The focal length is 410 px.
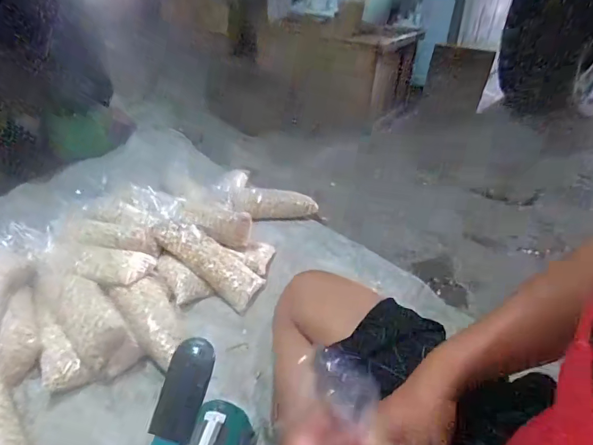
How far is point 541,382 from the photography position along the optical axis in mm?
466

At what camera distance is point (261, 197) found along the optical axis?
106.2 centimetres

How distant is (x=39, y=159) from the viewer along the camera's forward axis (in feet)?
4.509

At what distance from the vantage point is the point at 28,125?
1.294 meters

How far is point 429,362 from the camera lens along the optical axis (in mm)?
464

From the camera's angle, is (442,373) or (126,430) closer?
(442,373)

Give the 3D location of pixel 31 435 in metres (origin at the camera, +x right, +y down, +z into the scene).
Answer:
(-0.389, 0.312, 0.602)

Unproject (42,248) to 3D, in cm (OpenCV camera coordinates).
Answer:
(-51.4, 5.2, 83.3)

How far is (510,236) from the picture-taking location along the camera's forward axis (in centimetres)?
100.4

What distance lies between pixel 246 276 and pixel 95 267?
0.281 metres

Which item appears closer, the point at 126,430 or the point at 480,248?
the point at 126,430

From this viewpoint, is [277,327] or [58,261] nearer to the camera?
[277,327]

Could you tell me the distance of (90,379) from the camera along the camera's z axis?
2.172ft

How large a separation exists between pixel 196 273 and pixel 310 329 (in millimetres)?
332

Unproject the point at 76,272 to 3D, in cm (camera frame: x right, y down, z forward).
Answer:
(-40.5, 9.1, 75.4)

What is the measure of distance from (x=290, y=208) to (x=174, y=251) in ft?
1.107

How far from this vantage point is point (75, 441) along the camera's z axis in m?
0.593

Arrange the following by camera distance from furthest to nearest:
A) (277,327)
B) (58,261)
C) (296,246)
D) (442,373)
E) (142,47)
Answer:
1. (142,47)
2. (296,246)
3. (58,261)
4. (277,327)
5. (442,373)

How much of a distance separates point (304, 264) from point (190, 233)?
0.887ft

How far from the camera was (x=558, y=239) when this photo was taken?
3.204 ft

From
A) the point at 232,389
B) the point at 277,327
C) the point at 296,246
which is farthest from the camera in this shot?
the point at 296,246

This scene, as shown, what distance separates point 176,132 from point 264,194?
46.4 centimetres

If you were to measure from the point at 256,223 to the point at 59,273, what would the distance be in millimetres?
438
